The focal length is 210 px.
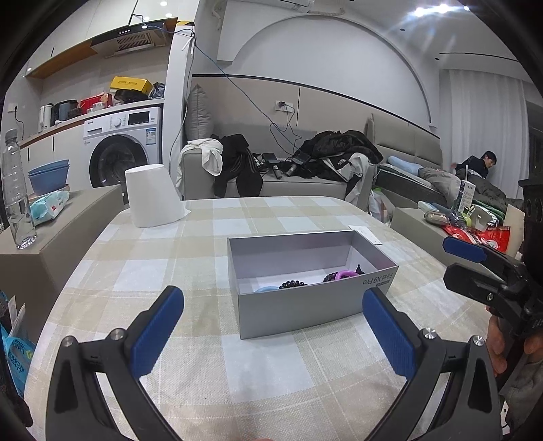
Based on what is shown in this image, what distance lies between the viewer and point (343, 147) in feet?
4.622

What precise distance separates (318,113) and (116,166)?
6.012 ft

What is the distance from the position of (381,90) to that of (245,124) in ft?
5.884

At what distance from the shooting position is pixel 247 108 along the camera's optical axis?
1617 mm

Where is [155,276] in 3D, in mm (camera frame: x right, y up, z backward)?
(-161, -63, -253)

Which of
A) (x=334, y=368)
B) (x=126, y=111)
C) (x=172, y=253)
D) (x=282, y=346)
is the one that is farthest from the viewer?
(x=126, y=111)

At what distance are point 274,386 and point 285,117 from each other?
200.4 cm

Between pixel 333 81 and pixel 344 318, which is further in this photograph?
pixel 333 81

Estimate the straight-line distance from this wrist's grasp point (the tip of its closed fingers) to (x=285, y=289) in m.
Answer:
0.041

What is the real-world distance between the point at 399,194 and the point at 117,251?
84.90 inches

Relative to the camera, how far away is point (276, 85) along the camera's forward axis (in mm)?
1598

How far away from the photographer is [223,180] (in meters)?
1.134

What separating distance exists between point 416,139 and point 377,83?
0.940 m

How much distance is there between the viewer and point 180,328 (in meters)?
0.186

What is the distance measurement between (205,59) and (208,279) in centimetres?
196.0

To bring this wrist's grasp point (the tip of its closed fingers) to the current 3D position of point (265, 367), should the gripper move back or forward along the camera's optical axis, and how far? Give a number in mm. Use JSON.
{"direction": "forward", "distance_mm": 28}

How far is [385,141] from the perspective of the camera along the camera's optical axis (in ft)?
6.549

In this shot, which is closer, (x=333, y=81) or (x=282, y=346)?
(x=282, y=346)

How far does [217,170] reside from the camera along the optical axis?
1100 mm

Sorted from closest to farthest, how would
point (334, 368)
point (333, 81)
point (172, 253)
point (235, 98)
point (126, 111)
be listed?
point (334, 368) → point (172, 253) → point (126, 111) → point (235, 98) → point (333, 81)

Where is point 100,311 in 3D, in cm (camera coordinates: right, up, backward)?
(-20.6, -9.6, -17.5)

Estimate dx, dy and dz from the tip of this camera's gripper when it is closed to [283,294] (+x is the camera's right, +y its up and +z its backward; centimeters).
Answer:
(1.0, -1.8, -3.9)

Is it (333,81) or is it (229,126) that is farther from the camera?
(333,81)

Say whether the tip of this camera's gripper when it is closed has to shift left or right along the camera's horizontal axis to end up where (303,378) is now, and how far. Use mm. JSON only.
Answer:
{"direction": "right", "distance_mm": 28}

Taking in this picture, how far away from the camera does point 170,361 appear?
0.487 ft

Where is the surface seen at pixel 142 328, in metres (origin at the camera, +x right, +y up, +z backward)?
(-0.053, -0.040, -0.067)

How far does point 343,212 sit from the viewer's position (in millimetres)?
547
